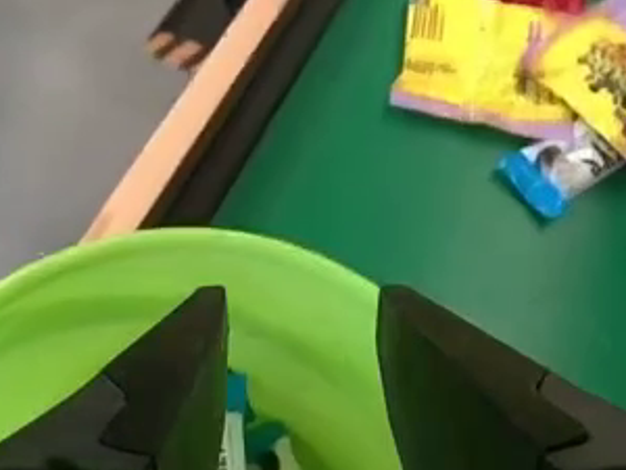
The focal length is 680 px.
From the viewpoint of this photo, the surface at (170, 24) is 4.6 feet away.
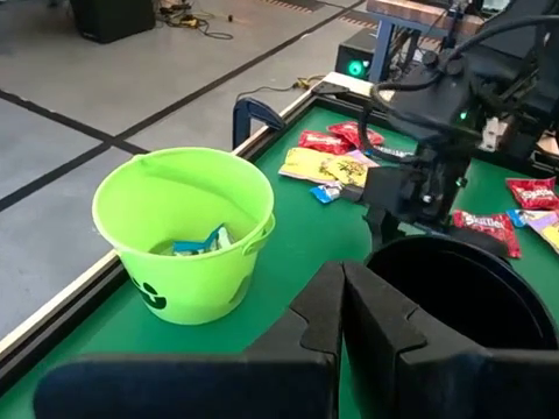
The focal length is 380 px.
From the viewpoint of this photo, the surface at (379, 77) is 5.6 feet away.
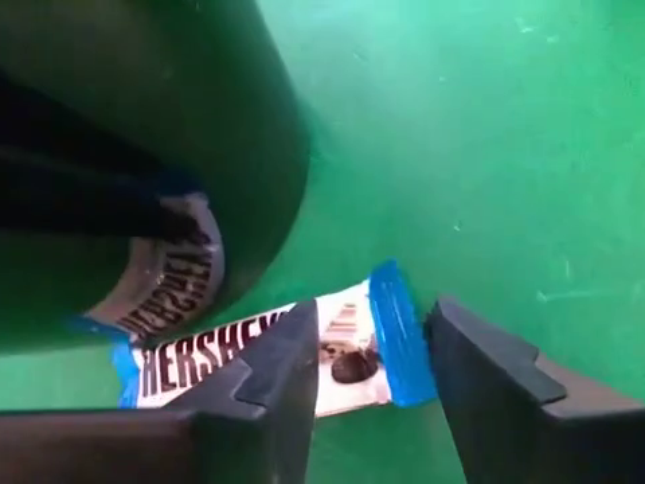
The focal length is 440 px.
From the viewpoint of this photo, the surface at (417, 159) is 0.4 feet away.
